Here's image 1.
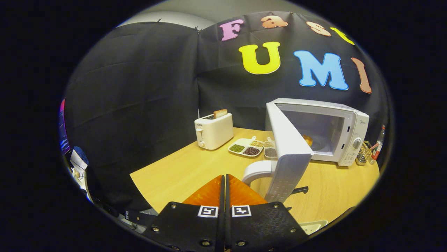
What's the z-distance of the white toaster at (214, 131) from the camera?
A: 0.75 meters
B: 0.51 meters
B
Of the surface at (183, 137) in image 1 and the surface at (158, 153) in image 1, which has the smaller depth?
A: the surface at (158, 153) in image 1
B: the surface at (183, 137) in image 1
A
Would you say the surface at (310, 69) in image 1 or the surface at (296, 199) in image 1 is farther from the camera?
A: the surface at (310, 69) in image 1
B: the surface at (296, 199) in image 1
A
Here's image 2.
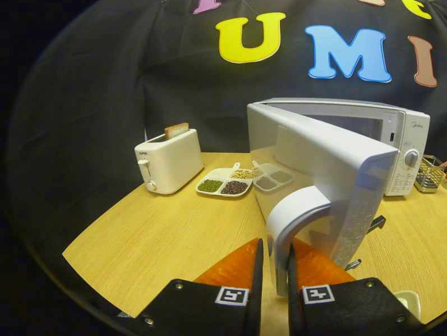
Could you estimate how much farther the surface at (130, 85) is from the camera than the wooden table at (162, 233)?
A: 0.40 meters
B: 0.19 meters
A
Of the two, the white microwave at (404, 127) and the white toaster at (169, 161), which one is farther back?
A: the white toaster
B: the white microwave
A
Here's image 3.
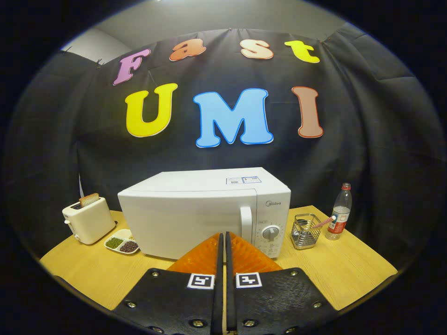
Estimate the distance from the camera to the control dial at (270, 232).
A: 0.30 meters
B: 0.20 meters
A
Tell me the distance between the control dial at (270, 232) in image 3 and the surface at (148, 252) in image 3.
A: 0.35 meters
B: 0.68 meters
A
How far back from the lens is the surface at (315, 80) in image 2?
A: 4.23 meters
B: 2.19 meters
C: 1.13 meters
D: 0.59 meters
D
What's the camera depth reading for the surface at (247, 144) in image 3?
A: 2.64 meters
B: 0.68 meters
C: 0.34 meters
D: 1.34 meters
B
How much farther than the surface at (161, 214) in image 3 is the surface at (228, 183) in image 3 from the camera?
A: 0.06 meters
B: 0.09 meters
A
